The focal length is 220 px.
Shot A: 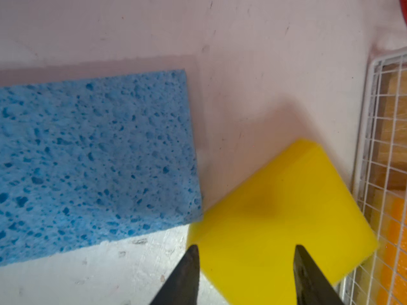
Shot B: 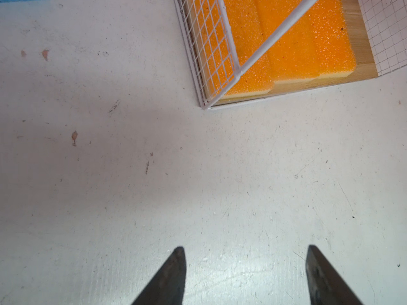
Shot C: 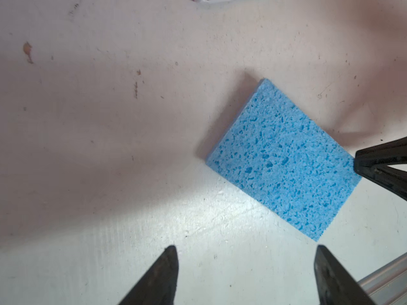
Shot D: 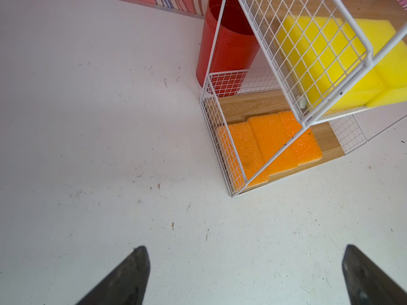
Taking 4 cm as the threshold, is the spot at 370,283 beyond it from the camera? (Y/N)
Y

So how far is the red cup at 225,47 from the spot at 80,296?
Roughly 38.5 cm in a straight line.

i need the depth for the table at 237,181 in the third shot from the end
Looks like 22.2 cm.

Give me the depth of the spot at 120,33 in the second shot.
I'd say 20.4 cm.

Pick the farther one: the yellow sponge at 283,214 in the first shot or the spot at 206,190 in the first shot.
The spot at 206,190 in the first shot is further away.

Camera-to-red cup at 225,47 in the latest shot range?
The depth is 35.4 cm.

